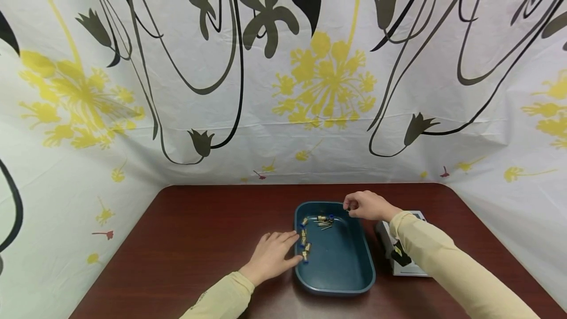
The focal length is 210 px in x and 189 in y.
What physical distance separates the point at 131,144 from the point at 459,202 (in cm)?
98.3

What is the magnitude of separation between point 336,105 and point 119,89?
1.719 feet

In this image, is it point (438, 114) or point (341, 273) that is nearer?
point (341, 273)

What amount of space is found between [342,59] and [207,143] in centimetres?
40.2

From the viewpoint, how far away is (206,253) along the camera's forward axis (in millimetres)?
556

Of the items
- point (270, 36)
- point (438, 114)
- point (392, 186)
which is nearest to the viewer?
point (270, 36)

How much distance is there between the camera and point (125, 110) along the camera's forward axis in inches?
20.84

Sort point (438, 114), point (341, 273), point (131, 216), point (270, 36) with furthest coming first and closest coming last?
point (131, 216) → point (438, 114) → point (341, 273) → point (270, 36)

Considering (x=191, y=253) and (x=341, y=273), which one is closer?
(x=341, y=273)

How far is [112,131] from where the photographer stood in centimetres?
55.3

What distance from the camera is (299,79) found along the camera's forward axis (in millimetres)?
474

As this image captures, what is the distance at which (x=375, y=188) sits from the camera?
768 millimetres

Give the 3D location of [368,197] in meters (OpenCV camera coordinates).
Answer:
(0.193, 0.093, 0.457)

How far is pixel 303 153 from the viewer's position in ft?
2.047

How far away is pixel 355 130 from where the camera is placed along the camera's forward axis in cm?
56.7

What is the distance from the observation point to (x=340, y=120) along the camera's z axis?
0.549 metres

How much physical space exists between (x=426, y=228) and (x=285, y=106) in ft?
1.278

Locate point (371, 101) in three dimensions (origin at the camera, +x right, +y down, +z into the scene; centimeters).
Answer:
(22.5, -15.5, 51.2)

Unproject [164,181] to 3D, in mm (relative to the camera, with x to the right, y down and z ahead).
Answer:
(-398, 89, 739)

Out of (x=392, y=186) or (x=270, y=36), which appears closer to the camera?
(x=270, y=36)

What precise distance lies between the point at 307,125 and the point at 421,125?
0.318 m

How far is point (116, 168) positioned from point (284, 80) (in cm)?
51.0

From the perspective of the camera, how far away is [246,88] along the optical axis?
485mm
